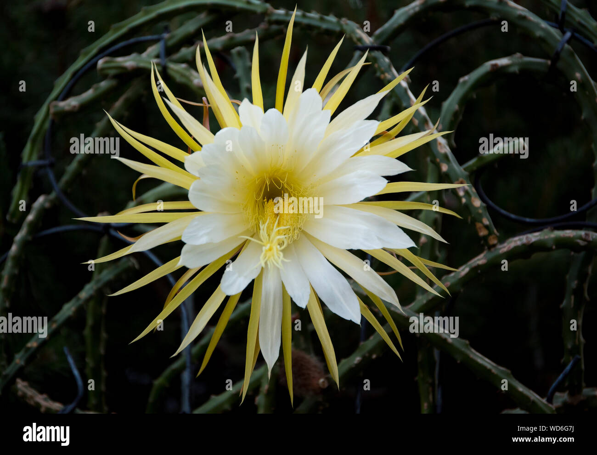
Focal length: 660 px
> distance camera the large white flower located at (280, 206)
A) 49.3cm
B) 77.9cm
A)
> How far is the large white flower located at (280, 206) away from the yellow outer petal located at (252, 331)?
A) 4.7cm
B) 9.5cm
B)
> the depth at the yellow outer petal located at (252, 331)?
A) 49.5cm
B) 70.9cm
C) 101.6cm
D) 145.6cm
A)
